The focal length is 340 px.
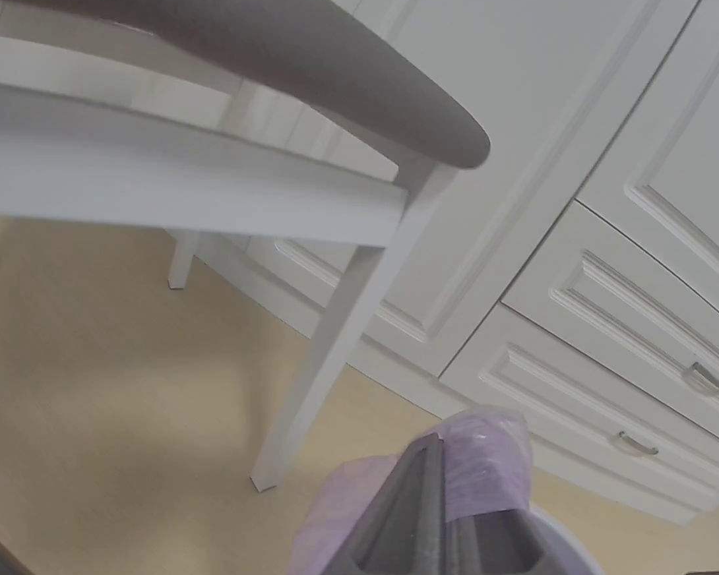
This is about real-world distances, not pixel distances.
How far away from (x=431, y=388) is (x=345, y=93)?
551 mm

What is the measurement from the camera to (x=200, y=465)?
1.232ft

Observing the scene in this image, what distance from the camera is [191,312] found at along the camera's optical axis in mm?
565

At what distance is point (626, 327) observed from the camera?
16.01 inches

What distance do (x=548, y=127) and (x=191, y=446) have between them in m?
0.598

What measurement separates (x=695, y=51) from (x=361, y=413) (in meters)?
0.737

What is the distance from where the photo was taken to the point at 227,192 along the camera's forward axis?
136mm

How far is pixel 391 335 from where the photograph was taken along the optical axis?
1.843 feet

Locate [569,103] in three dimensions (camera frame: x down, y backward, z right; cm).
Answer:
(-23.8, -34.3, 25.8)

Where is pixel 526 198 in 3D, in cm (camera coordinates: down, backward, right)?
(-12.0, -40.8, 21.8)

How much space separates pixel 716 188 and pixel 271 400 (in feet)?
2.346

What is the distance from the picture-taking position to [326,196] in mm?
167

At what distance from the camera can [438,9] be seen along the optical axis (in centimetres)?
36.1

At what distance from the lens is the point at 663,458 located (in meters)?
0.458

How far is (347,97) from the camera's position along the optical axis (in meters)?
0.108

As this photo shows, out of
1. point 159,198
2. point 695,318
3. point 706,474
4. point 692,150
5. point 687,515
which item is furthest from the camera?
point 687,515

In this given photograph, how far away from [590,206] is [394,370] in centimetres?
41.5

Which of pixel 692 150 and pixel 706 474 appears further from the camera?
pixel 706 474

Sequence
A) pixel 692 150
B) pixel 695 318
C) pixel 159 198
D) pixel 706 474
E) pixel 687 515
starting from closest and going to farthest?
pixel 159 198 → pixel 692 150 → pixel 695 318 → pixel 706 474 → pixel 687 515

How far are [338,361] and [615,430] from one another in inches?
21.55

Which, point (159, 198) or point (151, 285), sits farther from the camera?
point (151, 285)

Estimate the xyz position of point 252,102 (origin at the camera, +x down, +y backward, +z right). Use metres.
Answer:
(-0.287, -0.503, -0.180)
